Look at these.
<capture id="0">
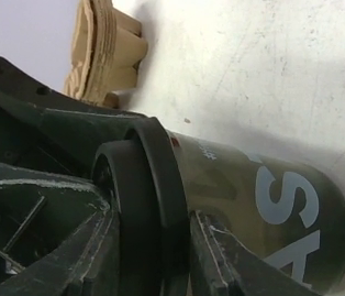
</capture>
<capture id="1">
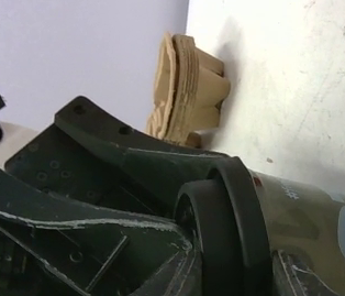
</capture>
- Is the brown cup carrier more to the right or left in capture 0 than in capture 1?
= left
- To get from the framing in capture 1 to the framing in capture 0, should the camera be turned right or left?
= right
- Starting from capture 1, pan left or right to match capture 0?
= right
